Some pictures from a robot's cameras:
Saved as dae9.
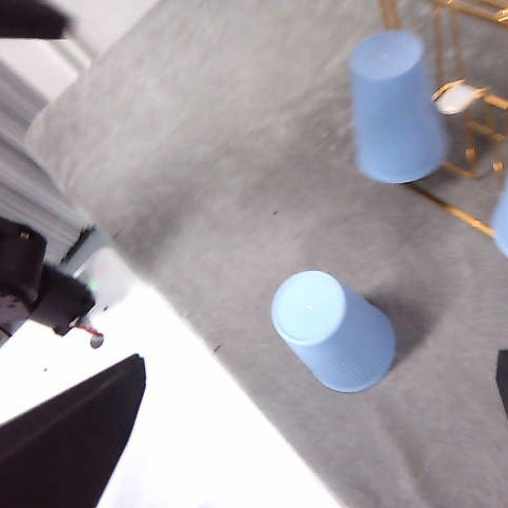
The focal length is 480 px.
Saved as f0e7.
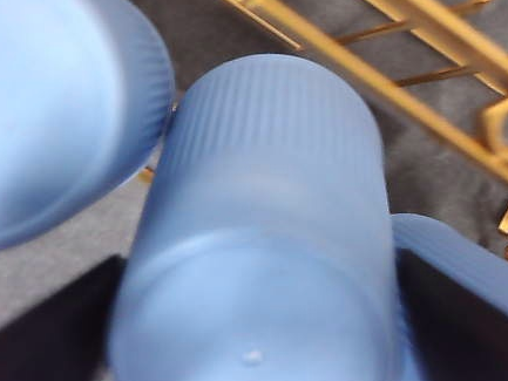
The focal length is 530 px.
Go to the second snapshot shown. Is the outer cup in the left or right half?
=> Left
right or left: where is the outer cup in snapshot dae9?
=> Right
